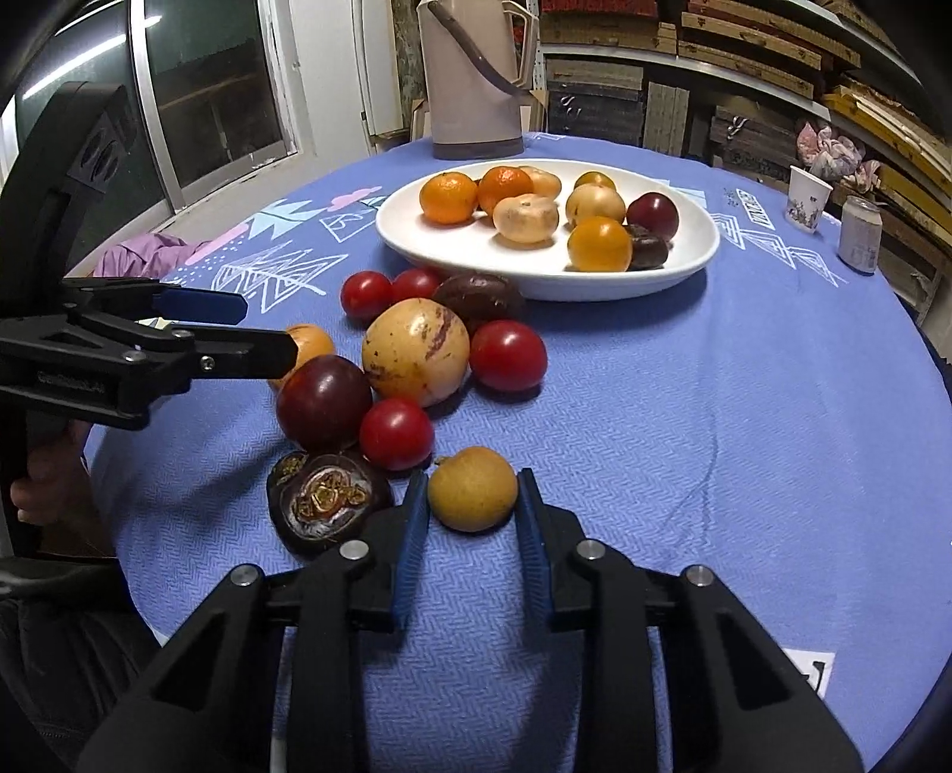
A grasp on the yellow fruit at 474,489 requires a jaw opening of about 0.03 metres.
In this image, the depth of the yellow fruit at 474,489 is roughly 0.11 metres.
Along the camera's viewing axis, the white plate is 0.25 metres out.
